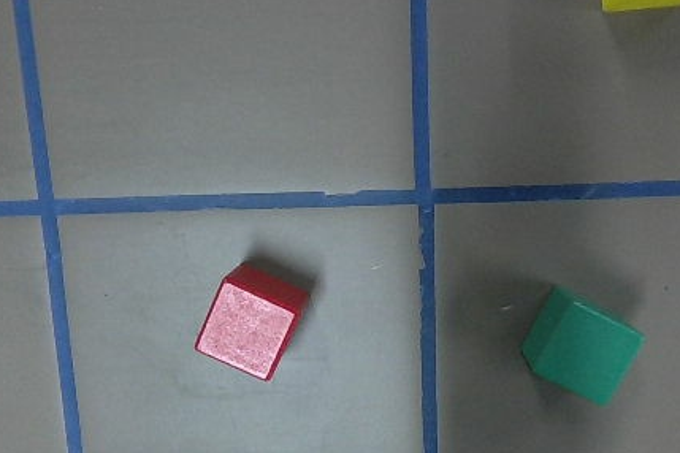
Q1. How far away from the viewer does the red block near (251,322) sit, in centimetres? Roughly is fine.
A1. 43 centimetres.

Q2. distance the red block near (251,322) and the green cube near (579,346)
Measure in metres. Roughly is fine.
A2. 0.19 metres.

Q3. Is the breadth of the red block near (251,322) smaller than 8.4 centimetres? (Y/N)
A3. Y.

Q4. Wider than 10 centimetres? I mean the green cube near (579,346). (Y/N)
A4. N.

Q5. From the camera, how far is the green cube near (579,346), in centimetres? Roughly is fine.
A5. 43 centimetres.

